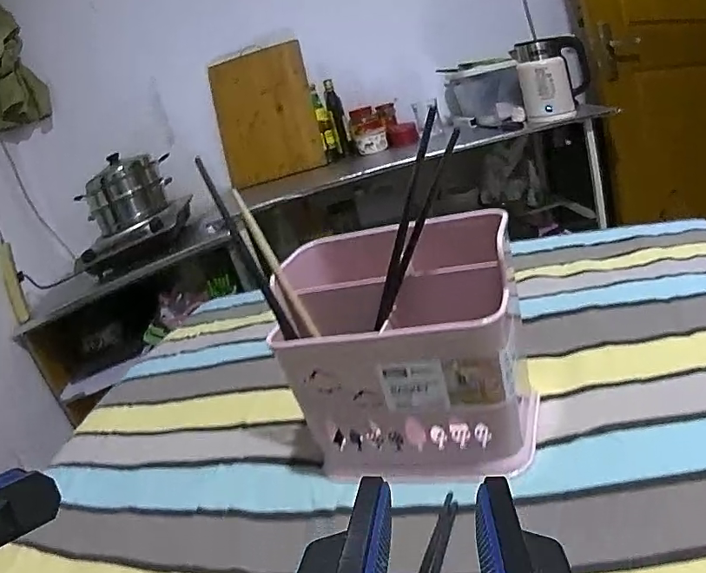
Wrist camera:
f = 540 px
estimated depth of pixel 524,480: 29 centimetres
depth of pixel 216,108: 167 centimetres
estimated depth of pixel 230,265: 143 centimetres
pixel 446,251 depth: 35 centimetres
